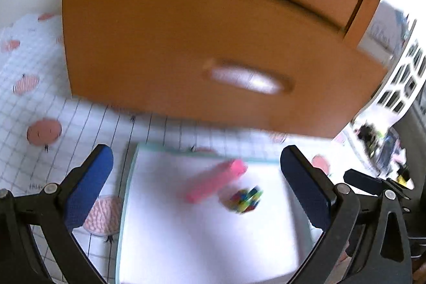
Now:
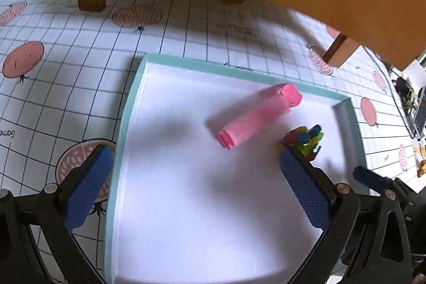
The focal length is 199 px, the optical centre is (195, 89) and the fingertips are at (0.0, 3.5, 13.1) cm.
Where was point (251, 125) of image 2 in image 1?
[207, 190]
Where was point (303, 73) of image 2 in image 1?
[255, 146]
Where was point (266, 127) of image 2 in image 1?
[221, 189]
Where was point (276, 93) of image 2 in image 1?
[227, 167]
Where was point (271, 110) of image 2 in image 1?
[222, 179]
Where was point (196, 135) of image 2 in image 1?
[173, 196]
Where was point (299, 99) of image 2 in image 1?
[244, 170]
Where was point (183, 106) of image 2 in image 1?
[163, 175]
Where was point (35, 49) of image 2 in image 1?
[54, 126]
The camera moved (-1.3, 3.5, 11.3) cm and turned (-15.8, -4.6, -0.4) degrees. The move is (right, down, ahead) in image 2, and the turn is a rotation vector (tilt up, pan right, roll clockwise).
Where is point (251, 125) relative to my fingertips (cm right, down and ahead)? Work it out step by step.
Same point in image 1: (207, 190)
Lens distortion: large, but it mostly cancels out here
Without the rotation = (207, 190) rotated by (15.8, 4.6, 0.4) degrees = (221, 129)
Shift in x = 221 - 251 = -30 px
Pixels from centre = 221 - 195 = 26 px
Depth = (focal length * move right - pixels from centre * move ahead) / shift = (199 * (-1.3) - 26 * 11.3) / (-30) = (-258.7 - 293.8) / (-30) = -552.5 / (-30) = 18.4 cm
Right of the camera ≈ 5.4 cm
Down from the camera ≈ 3.5 cm
Offset = (right, down, depth) - fingertips = (5.4, 3.5, 18.4) - (0.0, 3.5, 13.1) = (5.4, 0.0, 5.3) cm
Between the fingers? no
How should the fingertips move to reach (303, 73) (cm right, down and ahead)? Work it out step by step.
Same point in image 1: (255, 146)
Lens distortion: too large to triangulate
Depth ≈ 27.8 cm
Right of the camera ≈ 16.8 cm
Down from the camera ≈ -2.6 cm
Offset = (right, down, depth) - fingertips = (16.8, -2.6, 27.8) - (0.0, 3.5, 13.1) = (16.8, -6.1, 14.7) cm
Between the fingers? no
